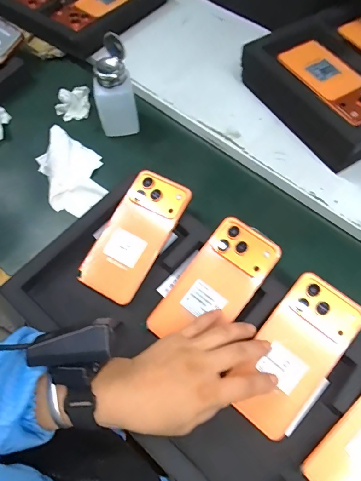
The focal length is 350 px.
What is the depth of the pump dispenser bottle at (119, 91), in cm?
49.3
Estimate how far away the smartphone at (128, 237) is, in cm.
43.1
